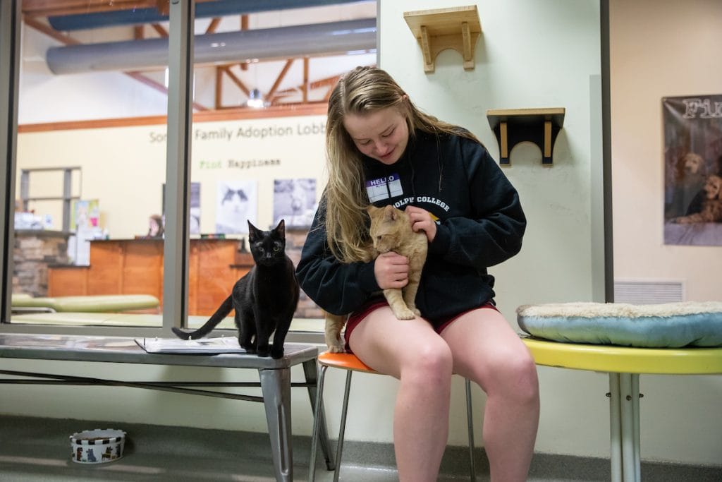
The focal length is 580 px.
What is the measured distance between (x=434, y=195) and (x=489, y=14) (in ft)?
3.14

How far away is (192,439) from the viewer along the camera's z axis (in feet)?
7.29

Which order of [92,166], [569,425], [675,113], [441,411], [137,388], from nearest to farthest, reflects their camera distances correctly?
[441,411] < [569,425] < [137,388] < [675,113] < [92,166]

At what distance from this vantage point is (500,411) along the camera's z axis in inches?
42.6

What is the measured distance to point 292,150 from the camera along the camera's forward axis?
5574 millimetres

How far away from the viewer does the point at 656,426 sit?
187 cm

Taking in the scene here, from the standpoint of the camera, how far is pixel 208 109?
5.35 m

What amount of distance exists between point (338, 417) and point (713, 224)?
318 cm

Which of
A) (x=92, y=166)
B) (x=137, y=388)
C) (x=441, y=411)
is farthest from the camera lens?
(x=92, y=166)

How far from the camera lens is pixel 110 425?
7.62ft

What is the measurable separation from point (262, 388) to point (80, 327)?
1246 mm

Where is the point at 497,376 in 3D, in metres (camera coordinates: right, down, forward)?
(0.26, 0.26, 1.09)

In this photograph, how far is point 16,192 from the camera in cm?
268

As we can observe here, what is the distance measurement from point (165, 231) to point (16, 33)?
1.27 metres

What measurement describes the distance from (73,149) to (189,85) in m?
4.03

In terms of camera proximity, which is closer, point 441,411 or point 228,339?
point 441,411

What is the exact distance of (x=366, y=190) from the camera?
1.44 meters

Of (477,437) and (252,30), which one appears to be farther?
(252,30)

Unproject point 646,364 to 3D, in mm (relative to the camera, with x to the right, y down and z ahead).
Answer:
(506, 219, 1020)

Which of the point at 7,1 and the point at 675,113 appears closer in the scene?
the point at 7,1

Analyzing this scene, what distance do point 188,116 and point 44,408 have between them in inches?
53.4

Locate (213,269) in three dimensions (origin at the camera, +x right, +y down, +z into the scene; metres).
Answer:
(-1.11, 0.22, 4.34)

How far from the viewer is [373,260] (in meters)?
1.35
